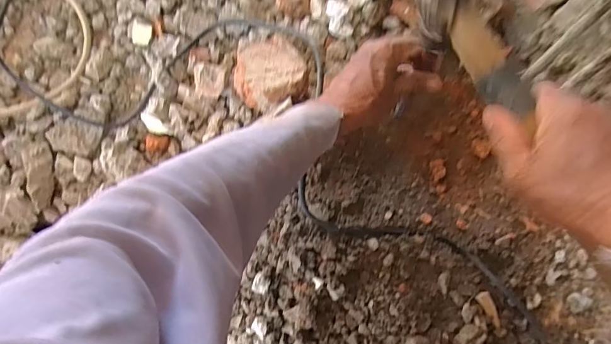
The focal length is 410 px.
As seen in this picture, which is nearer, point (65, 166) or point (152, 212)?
point (152, 212)

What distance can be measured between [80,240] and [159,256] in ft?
0.130

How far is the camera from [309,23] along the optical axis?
54.5cm

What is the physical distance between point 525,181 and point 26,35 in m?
0.652

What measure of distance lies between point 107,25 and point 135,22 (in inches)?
2.07

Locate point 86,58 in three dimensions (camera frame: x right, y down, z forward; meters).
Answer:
(-0.301, -0.156, 0.568)

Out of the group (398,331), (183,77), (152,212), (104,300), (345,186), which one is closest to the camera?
(104,300)

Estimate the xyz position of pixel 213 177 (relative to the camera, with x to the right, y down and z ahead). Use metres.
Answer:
(-0.060, 0.004, 0.268)

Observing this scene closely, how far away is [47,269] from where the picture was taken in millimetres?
186

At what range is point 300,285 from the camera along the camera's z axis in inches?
17.89

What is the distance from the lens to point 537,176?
266 mm

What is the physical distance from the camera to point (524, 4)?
0.510 meters

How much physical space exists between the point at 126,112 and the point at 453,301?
478mm

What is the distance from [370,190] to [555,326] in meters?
0.275

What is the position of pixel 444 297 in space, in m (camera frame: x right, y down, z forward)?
(0.156, 0.141, 0.466)

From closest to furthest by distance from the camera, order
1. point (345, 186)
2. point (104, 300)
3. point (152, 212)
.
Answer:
point (104, 300), point (152, 212), point (345, 186)

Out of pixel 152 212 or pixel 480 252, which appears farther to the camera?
pixel 480 252

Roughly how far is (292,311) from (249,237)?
19.3 centimetres

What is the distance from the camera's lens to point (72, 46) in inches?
22.60

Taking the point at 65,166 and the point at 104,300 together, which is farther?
the point at 65,166

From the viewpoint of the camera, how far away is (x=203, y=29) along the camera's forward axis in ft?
1.837

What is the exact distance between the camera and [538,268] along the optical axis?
51.2 centimetres

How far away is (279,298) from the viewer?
1.521ft
